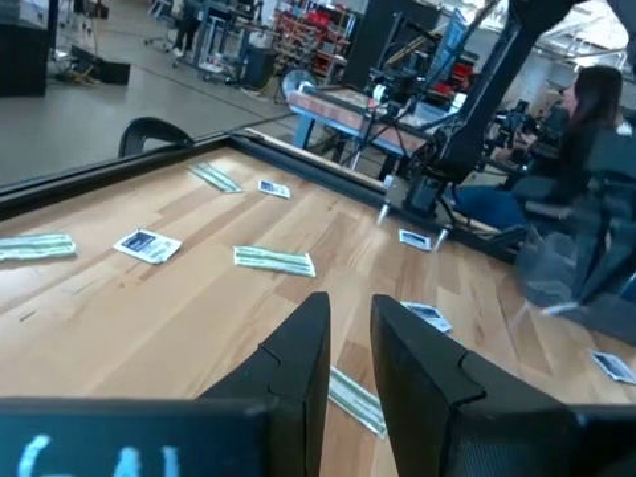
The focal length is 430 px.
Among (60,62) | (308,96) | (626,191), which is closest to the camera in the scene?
(626,191)

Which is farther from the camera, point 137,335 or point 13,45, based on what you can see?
point 13,45

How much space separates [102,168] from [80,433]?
1.748ft

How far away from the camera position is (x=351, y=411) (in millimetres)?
316

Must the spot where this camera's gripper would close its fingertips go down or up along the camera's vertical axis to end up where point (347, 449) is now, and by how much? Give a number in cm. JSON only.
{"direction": "down", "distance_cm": 12.1}

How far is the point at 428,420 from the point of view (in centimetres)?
6.9

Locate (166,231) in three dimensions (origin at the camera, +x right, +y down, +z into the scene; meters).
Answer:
(-0.162, -0.008, 0.458)

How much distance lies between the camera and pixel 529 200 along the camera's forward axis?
1.352 ft

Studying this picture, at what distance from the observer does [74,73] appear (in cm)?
361.8

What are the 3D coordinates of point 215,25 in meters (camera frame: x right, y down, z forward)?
(-1.052, -2.178, 4.392)

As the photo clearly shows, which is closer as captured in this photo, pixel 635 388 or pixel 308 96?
pixel 635 388

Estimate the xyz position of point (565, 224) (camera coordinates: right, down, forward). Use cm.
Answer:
(23.9, -1.3, 41.2)

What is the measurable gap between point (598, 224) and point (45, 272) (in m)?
0.45

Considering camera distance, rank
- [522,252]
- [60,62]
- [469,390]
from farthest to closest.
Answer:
[60,62]
[522,252]
[469,390]

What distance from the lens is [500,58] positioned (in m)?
0.60

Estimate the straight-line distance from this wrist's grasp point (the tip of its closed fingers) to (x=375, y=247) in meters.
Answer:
0.51

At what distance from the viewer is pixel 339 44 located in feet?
12.63

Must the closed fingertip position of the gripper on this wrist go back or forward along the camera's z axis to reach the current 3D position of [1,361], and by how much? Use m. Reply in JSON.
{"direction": "forward", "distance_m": 0.153}

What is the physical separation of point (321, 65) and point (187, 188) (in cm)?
375.0

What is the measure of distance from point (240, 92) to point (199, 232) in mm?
4398

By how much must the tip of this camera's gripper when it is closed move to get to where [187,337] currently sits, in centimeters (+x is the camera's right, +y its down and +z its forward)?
(-11.1, 5.6, 22.1)

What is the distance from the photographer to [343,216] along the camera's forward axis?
2.221ft

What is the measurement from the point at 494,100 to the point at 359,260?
315mm

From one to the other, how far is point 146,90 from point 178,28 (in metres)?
0.98

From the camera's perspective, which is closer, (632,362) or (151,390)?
(151,390)

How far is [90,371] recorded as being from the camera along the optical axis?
0.28 meters

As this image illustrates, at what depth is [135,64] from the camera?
175.47 inches
